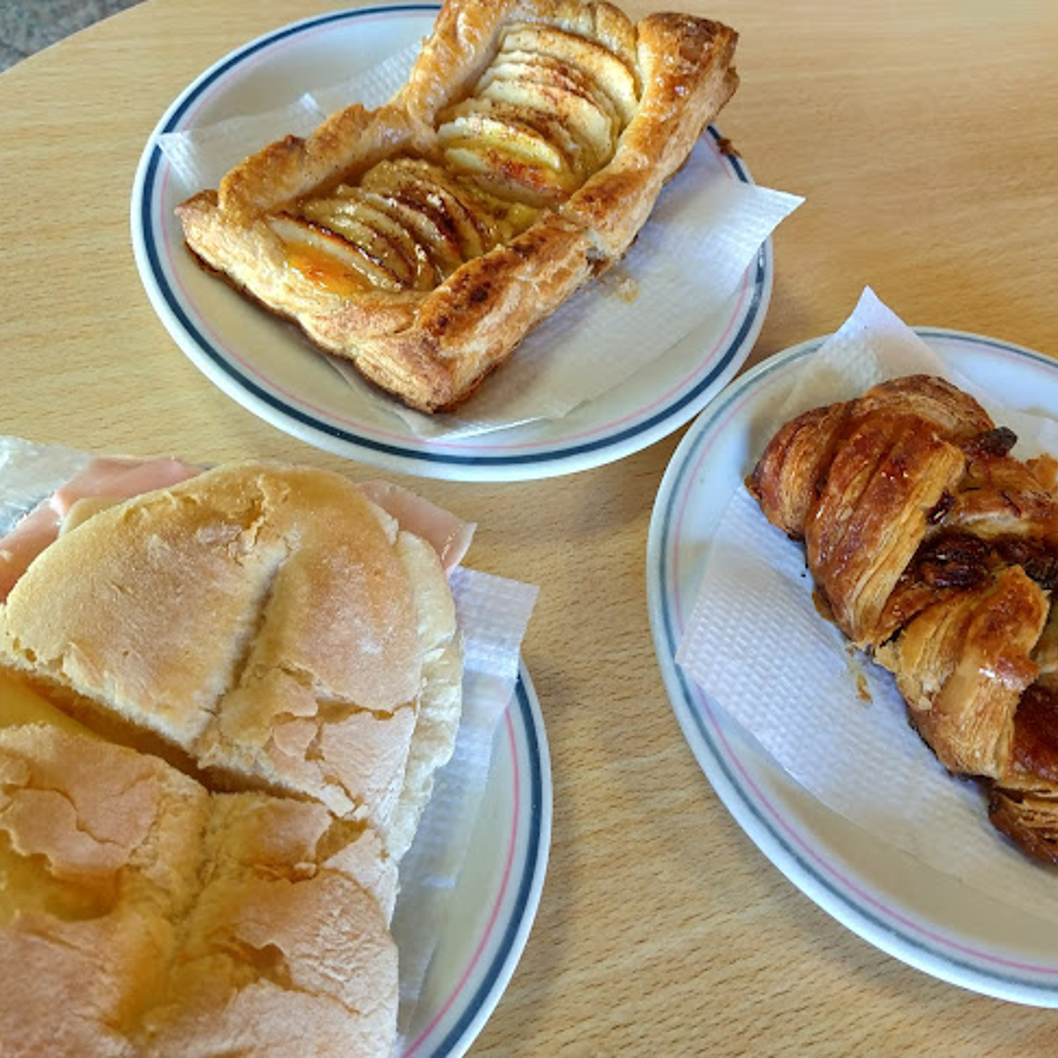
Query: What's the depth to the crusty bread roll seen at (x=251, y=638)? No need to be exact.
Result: Approximately 28 centimetres
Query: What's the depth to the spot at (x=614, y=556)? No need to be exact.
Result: Approximately 39 centimetres
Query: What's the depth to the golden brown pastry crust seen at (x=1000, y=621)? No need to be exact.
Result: Approximately 34 centimetres
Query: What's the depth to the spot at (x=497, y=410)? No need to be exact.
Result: Approximately 40 centimetres
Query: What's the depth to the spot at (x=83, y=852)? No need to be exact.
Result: Approximately 25 centimetres
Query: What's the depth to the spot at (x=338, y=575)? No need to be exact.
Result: Approximately 29 centimetres
